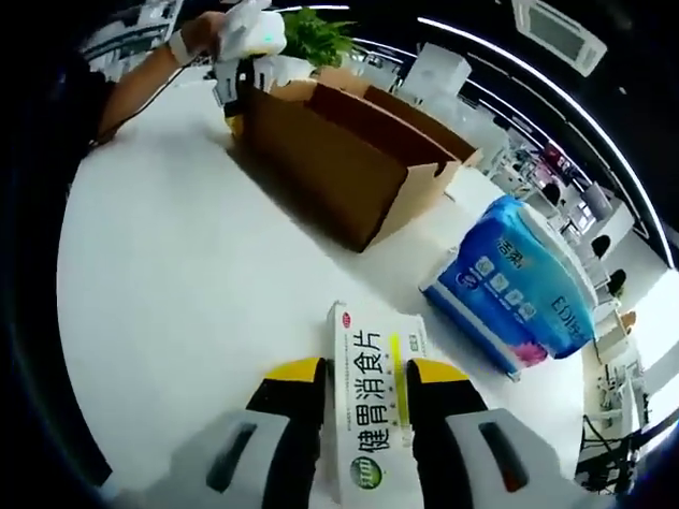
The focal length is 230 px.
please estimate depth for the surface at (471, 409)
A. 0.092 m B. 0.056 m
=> B
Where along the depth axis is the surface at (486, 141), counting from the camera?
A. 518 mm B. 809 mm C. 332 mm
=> B
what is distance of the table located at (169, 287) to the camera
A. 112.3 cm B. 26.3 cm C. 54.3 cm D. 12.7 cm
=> D
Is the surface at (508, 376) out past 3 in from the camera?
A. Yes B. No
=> A
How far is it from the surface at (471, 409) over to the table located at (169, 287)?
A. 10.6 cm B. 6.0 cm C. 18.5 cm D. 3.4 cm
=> C
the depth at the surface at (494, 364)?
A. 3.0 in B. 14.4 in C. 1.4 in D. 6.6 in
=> D
